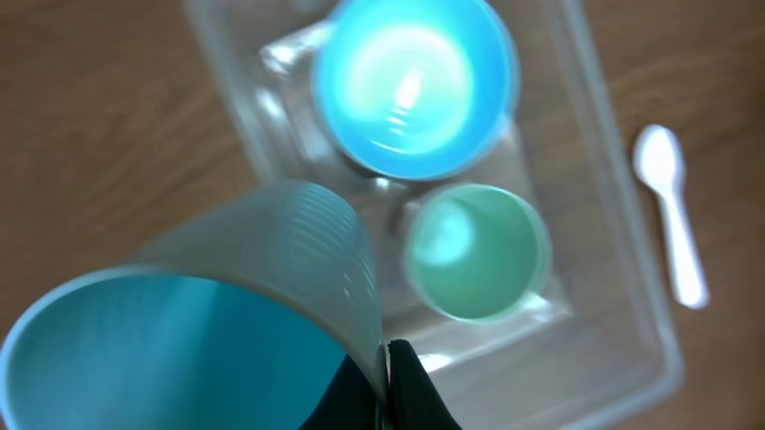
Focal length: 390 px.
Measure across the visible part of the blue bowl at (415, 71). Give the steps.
True size ≈ 12.4 cm
Opposite edges: (313, 90), (518, 90)
Size in pixels = 518 − 313 = 205 px
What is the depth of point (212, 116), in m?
0.291
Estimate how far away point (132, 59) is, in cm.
28.2
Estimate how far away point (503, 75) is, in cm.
24.1
